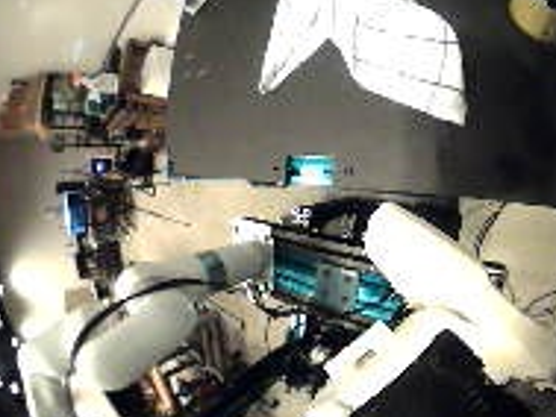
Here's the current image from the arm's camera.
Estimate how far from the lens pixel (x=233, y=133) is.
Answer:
about 48.1 cm
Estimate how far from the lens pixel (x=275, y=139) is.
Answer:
about 40.6 cm
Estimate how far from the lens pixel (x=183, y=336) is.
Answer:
about 30.5 cm
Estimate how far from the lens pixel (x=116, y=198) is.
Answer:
about 377.1 cm
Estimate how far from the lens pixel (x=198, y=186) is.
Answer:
about 209.3 cm
